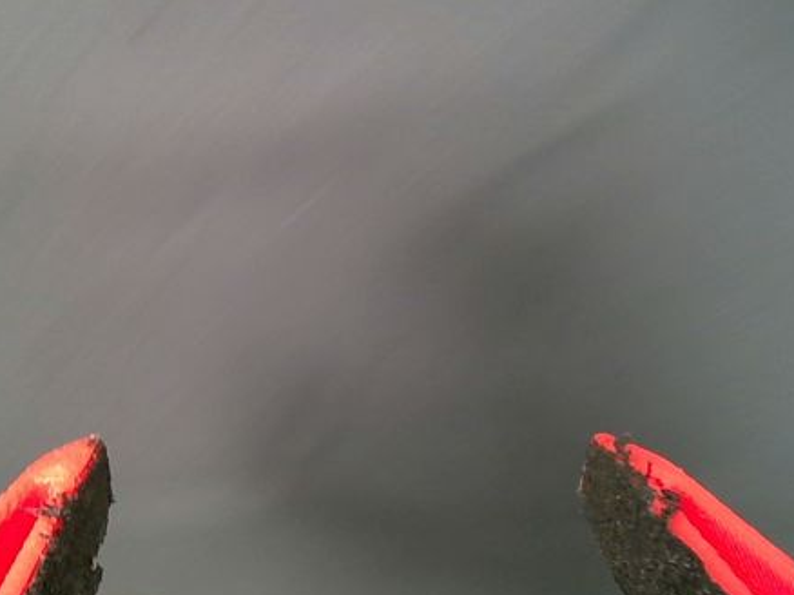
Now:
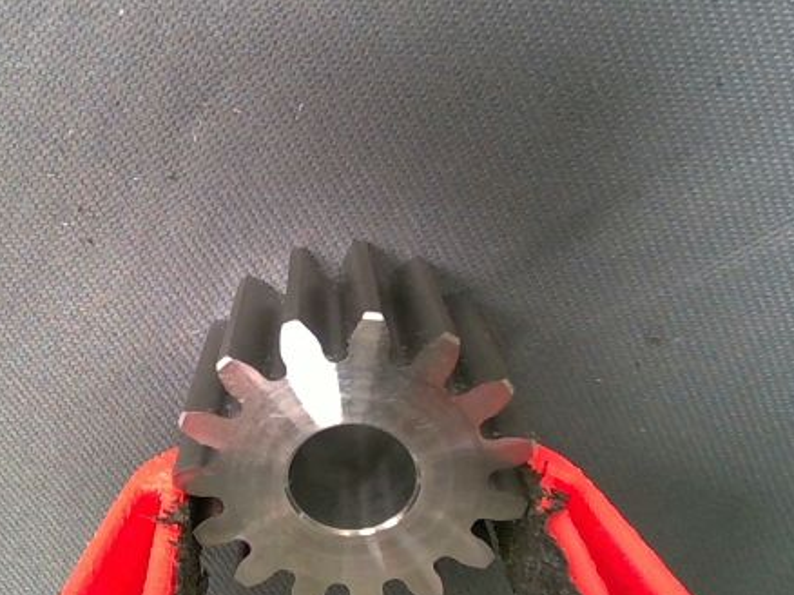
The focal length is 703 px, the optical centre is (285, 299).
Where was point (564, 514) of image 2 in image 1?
on the gripper
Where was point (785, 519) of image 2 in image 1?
out of view
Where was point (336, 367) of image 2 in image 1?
out of view
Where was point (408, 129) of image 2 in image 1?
out of view
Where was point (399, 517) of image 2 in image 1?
out of view
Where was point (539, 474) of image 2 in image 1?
on the gripper
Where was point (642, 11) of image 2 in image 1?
out of view
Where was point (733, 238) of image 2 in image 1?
out of view
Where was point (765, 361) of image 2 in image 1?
out of view
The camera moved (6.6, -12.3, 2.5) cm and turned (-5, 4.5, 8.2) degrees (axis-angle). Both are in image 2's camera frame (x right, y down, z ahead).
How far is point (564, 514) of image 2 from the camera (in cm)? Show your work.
Same point in image 1: it moves with the camera, so can't triangulate
Depth: about 7.8 cm
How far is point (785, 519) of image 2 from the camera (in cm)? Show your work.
Same point in image 1: out of view, so can't triangulate
Depth: about 11.0 cm
